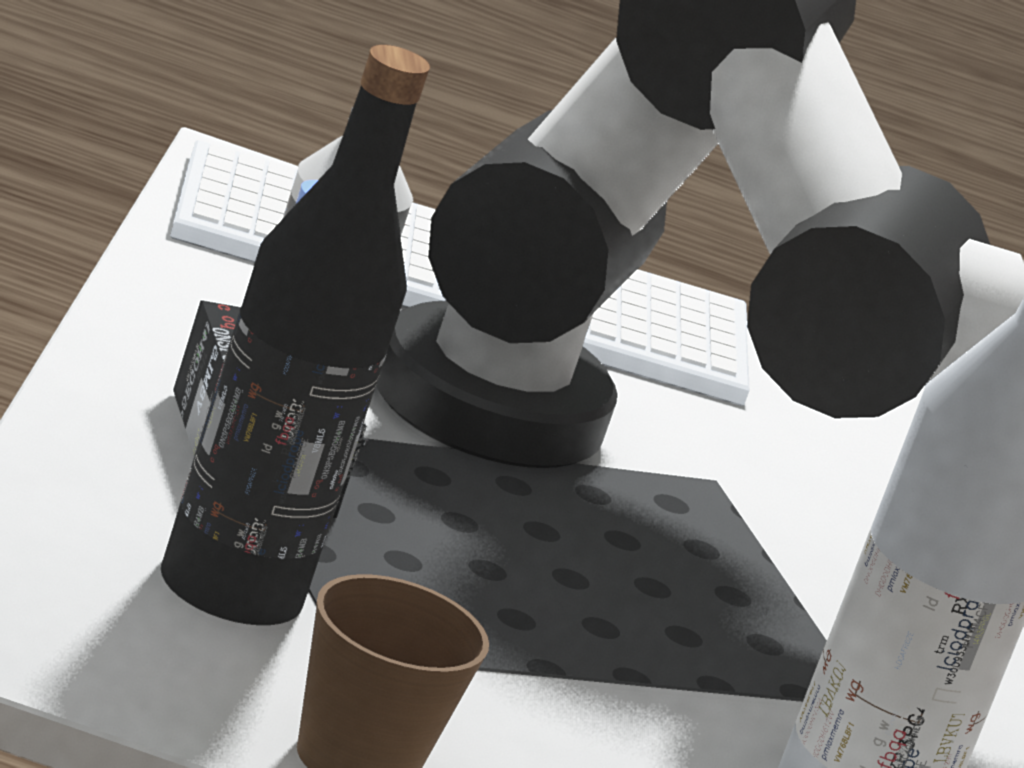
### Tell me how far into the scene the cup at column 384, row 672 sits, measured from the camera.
approximately 2.08 metres

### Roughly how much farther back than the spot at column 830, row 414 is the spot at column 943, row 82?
approximately 3.54 metres

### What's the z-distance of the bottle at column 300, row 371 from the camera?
approximately 2.18 metres

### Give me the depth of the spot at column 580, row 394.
approximately 2.52 metres

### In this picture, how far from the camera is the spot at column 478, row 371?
approximately 2.50 metres

